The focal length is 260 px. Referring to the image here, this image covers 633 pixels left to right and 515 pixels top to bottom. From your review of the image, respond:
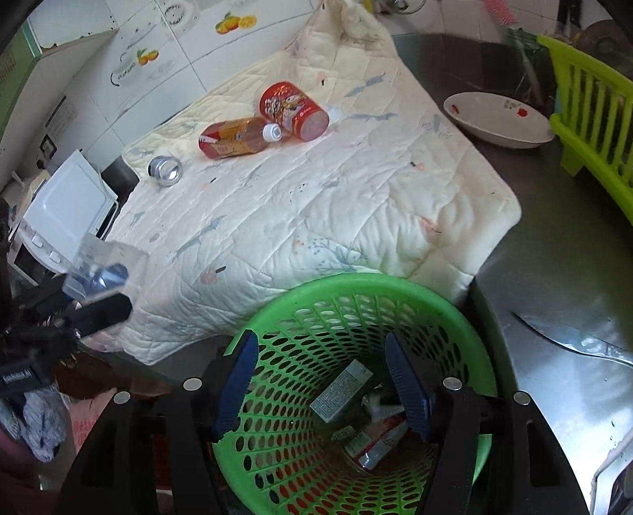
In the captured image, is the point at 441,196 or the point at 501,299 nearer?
the point at 501,299

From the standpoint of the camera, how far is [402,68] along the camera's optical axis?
36.6 cm

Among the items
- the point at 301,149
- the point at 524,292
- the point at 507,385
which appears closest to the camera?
the point at 507,385

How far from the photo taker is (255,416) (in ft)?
0.83

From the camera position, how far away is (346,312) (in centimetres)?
29.3

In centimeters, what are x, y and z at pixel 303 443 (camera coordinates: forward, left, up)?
(30.2, 2.0, -26.9)

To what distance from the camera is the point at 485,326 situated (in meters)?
0.17

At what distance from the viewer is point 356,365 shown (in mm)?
367

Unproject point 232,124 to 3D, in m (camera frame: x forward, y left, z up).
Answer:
(0.386, 0.146, 0.231)

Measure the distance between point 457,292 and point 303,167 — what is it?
0.25 m

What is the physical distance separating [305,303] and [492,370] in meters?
0.20

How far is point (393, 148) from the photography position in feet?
0.98

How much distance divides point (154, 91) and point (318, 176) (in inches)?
23.33

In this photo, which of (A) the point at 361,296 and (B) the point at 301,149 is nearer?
(A) the point at 361,296

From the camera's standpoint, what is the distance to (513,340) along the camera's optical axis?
142 millimetres

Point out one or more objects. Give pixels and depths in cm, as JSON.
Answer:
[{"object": "basket", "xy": [279, 320], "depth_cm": 27.1}, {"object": "small box", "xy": [341, 391], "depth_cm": 35.1}]

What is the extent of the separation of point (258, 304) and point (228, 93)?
53.5 cm

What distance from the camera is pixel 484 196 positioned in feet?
0.64
